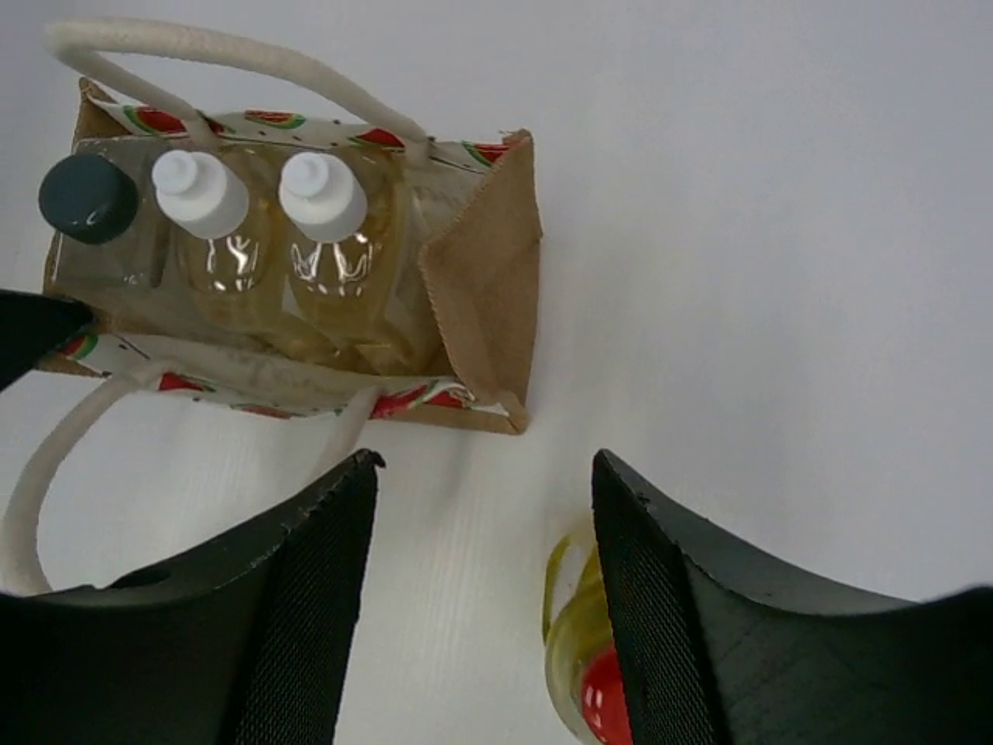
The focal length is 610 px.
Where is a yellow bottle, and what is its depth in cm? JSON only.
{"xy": [219, 197], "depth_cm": 23.9}
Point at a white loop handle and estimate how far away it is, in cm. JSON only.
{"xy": [78, 39], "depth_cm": 17.9}
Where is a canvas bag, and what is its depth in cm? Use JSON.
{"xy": [477, 259], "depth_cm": 29.5}
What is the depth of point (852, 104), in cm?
41.3
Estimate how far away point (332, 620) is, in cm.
10.8
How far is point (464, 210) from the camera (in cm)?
25.5
